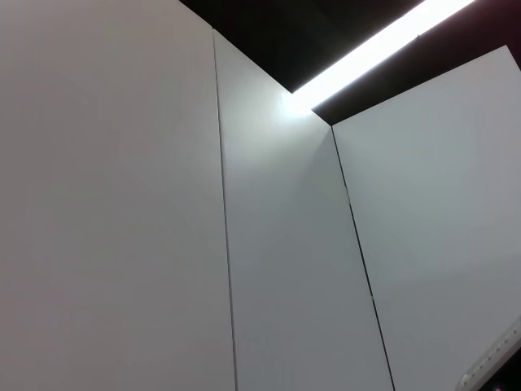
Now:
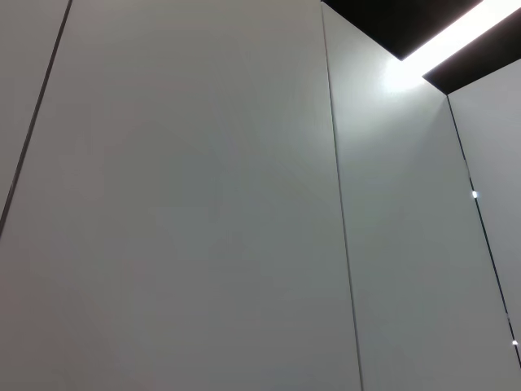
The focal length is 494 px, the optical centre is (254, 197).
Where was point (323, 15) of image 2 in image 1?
[214, 44]
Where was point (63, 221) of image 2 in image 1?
out of view
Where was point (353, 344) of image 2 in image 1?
[233, 370]
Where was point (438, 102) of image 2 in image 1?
[323, 132]
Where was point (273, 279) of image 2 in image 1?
[152, 308]
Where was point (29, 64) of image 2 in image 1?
out of view
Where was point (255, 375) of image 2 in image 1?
out of view
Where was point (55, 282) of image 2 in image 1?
out of view
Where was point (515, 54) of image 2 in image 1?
[396, 89]
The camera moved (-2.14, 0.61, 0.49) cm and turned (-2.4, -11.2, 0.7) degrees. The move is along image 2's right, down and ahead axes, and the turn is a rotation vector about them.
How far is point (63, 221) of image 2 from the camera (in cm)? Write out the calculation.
In image 1: out of view, so can't triangulate
Depth: about 39.9 cm
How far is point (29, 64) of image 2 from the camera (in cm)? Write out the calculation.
In image 1: out of view, so can't triangulate
Depth: about 44.5 cm
